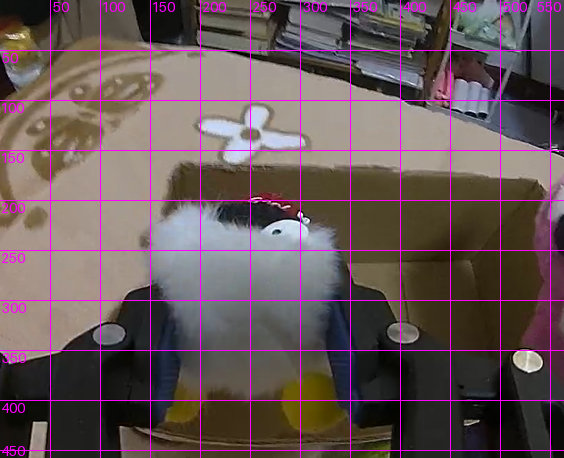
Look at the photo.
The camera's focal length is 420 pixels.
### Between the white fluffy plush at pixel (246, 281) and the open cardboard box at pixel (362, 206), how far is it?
About 185 millimeters.

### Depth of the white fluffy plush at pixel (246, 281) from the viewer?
About 91 millimeters.

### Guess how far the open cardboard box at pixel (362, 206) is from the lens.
About 265 millimeters.

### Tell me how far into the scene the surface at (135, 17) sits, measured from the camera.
About 975 millimeters.

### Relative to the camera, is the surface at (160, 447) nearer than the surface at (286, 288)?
No.

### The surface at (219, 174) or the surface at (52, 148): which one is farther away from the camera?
The surface at (52, 148).

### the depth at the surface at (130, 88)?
About 460 millimeters.

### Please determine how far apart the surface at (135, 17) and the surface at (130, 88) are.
About 680 millimeters.

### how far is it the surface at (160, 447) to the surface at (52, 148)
About 313 millimeters.

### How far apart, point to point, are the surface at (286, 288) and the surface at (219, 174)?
About 152 millimeters.

